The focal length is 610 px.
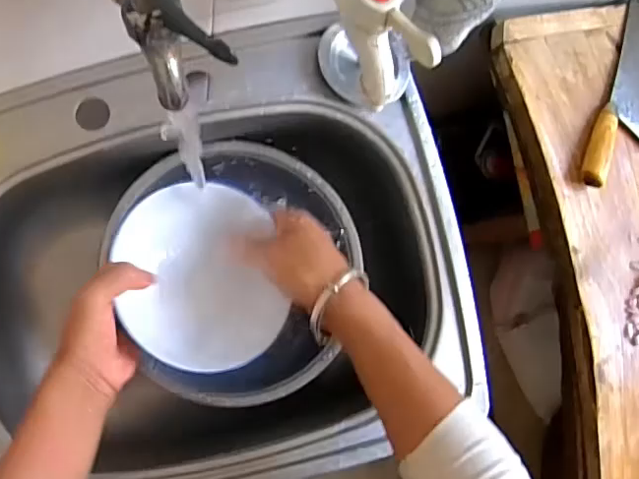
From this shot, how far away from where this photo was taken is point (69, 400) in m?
0.387

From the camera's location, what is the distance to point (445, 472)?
0.377m

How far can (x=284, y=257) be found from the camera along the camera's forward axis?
45.2 centimetres

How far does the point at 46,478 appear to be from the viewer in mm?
355

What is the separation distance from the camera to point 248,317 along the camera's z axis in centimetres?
47.5

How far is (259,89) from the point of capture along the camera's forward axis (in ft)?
1.756

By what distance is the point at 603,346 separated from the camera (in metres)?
0.629

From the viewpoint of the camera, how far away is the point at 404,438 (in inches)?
16.08
